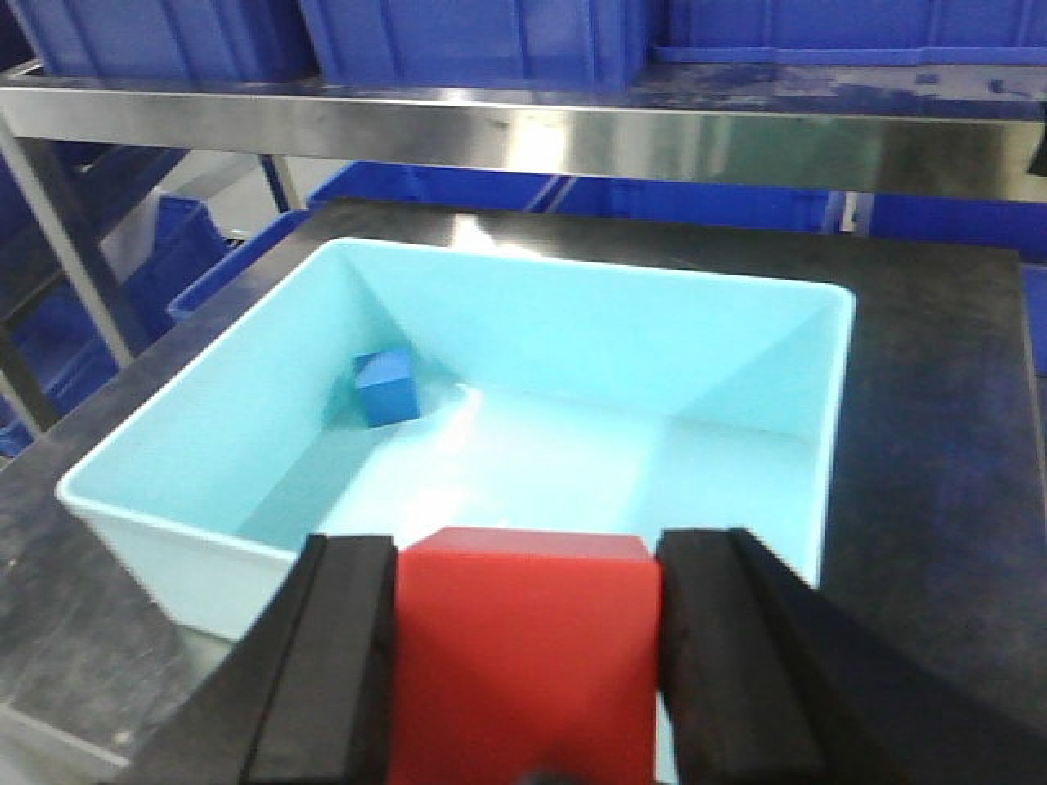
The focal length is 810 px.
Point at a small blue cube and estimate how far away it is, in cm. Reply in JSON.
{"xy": [386, 391], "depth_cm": 50.5}
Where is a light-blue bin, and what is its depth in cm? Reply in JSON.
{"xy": [642, 401], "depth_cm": 50.3}
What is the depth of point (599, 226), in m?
0.716
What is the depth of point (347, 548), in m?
0.105
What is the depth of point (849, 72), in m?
0.690
